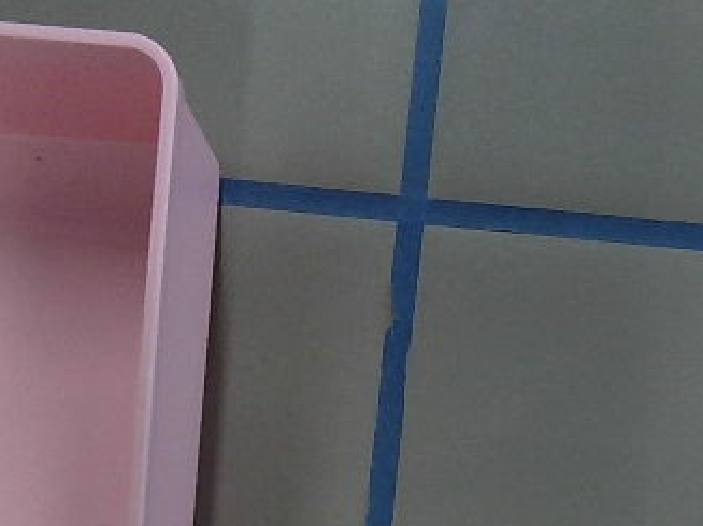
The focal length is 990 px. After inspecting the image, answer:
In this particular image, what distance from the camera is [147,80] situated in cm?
30.8

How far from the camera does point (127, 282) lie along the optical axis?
378 millimetres

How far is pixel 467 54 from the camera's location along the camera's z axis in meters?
0.381

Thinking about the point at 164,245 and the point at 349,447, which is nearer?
the point at 164,245

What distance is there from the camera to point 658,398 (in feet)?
1.194

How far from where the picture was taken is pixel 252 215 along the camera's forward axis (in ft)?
1.248

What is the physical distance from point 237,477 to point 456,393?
0.288 feet

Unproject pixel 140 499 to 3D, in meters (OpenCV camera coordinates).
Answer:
(-0.057, 0.064, 0.269)

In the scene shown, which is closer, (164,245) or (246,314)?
(164,245)

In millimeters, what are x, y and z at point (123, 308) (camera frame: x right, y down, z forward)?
(-85, 17, 377)

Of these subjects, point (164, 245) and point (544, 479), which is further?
point (544, 479)

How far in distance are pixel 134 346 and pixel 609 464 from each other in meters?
0.183

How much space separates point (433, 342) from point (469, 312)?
0.70 inches

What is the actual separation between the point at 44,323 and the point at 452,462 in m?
0.161

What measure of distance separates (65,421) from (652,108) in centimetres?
25.0

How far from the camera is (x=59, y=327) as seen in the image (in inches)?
14.88

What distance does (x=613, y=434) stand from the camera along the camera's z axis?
14.33 inches

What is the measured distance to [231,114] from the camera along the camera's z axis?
0.385 m

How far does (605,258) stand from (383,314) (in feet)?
0.282

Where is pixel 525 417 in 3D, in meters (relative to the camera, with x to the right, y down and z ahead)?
(0.065, 0.058, 0.367)

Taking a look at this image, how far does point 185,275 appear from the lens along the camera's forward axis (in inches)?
12.40
